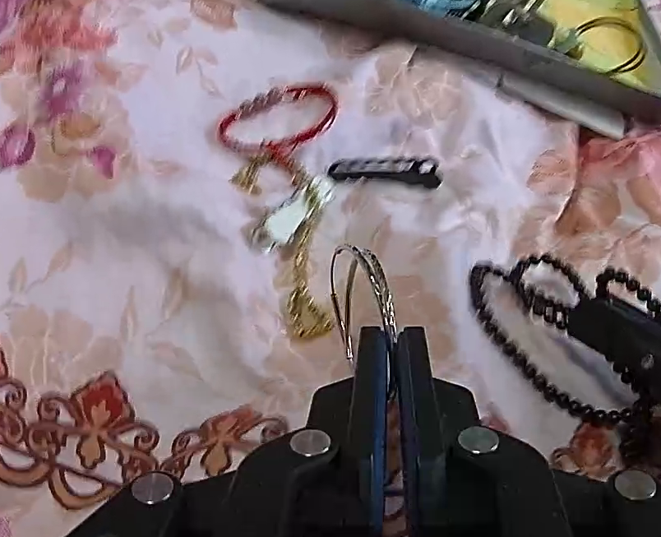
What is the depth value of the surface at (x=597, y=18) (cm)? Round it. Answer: Roughly 38 cm
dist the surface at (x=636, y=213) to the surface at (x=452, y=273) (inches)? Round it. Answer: Roughly 6 in
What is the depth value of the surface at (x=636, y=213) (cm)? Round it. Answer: Roughly 26 cm
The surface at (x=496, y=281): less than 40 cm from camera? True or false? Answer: True
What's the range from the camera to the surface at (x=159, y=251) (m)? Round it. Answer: Roughly 0.18 m
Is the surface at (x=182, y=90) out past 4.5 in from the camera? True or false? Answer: True
